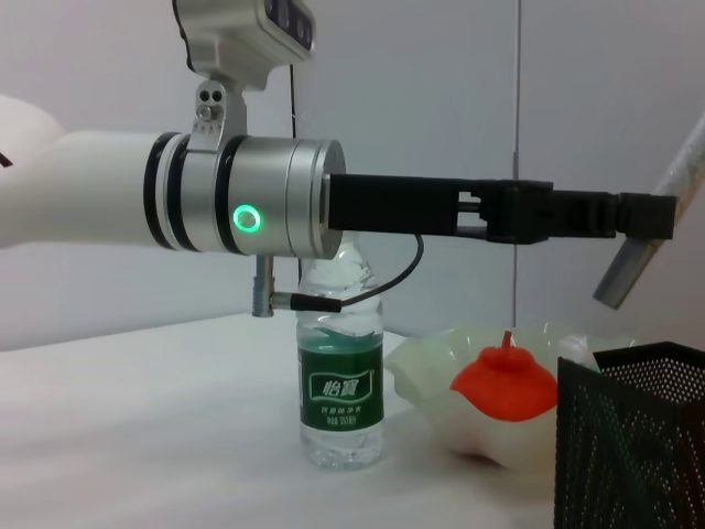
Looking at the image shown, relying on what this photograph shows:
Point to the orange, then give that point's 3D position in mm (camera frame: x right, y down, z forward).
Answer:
(505, 386), at (100, 83, 460)

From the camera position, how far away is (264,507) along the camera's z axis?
0.410m

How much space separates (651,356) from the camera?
0.344 metres

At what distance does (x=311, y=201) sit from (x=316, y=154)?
2.3 cm

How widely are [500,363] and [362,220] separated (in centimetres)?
20.6

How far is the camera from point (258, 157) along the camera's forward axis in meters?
0.315

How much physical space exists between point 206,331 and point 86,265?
0.168 meters

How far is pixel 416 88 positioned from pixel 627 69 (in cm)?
25.5

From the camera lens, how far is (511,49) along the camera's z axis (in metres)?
0.619

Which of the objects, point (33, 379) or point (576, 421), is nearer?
point (576, 421)

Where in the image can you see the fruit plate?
(441,374)

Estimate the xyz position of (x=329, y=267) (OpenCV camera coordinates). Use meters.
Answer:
(-0.020, 0.001, 0.445)

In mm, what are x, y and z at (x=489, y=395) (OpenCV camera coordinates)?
(89, 88, 456)

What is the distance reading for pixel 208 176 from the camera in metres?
0.313

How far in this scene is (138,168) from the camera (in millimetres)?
315

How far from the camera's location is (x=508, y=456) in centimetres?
42.6

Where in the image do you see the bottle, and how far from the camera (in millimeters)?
(342, 369), 441 millimeters

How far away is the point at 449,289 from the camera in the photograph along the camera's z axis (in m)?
0.726

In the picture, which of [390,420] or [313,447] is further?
[390,420]

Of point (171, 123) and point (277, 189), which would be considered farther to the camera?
point (171, 123)
